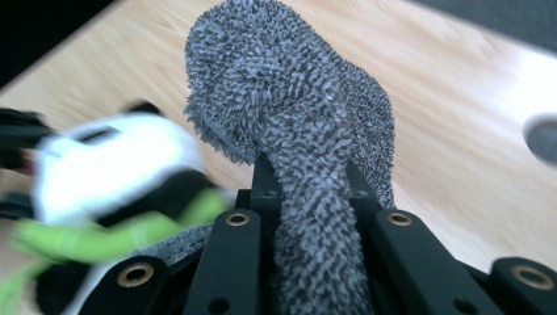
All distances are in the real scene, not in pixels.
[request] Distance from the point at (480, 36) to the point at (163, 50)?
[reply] 37.3cm
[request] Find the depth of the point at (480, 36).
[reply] 29.8cm
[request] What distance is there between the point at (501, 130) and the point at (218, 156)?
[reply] 26.3cm
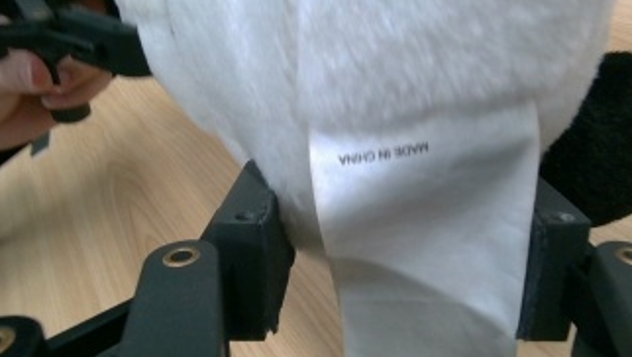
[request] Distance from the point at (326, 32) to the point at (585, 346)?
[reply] 6.5cm
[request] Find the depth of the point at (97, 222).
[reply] 34.5cm
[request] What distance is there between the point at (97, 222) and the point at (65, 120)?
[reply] 9.6cm
